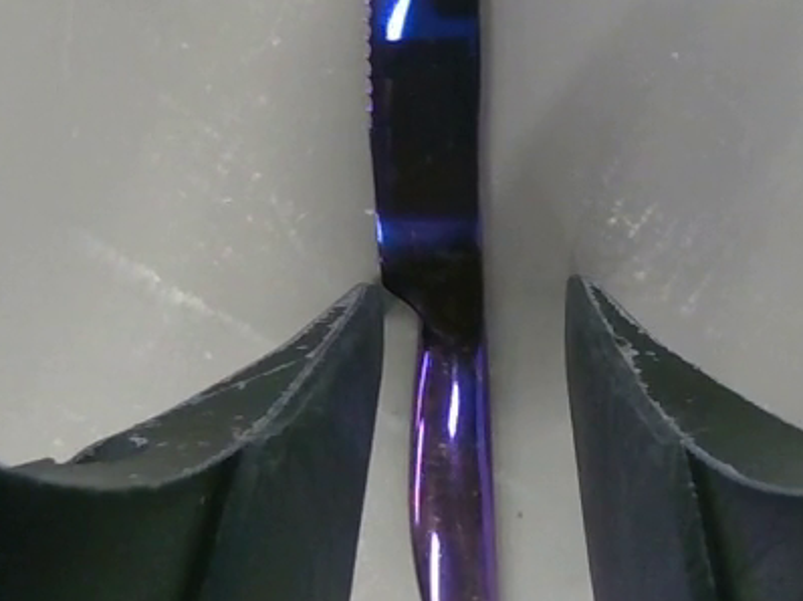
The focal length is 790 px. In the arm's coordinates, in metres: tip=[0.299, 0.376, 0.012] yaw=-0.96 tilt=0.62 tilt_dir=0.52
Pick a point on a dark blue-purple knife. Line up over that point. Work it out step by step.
Dark blue-purple knife: pixel (424, 9)
Where the gripper would land: (470, 295)
Gap right in the image: about -0.009 m
Gap up in the image: about 0.052 m
Image right, in the arm's axes = (cos(yaw), sin(yaw)) = (cos(-0.96), sin(-0.96)) = (0.574, -0.819)
Image up, in the arm's axes = (-sin(yaw), cos(yaw)) = (0.819, 0.574)
Move = gap right * image right + gap up * image up = -0.009 * (0.574, -0.819) + 0.052 * (0.819, 0.574) = (0.037, 0.037) m
Target = tip + move = (0.299, 0.376) + (0.037, 0.037) = (0.336, 0.413) m
Distance to move = sqrt(0.037^2 + 0.037^2) = 0.052 m
Already lined up (within 0.02 m)? 0.052 >= 0.02, so no
